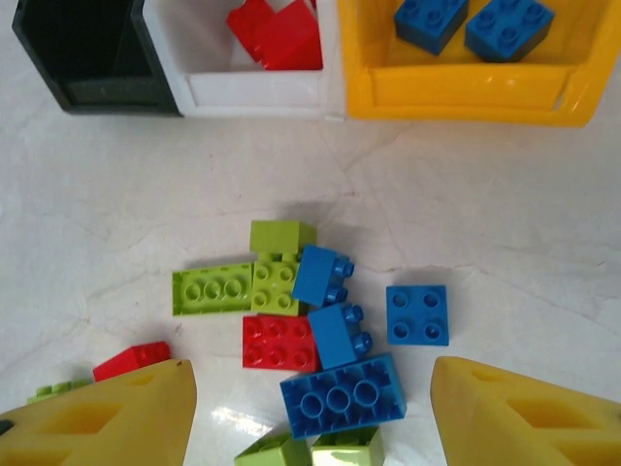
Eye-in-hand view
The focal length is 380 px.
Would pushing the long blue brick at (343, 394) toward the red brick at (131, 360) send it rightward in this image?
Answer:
no
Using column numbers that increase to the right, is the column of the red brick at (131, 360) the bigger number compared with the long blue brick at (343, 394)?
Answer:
no
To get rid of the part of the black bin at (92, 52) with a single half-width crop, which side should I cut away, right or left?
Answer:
left
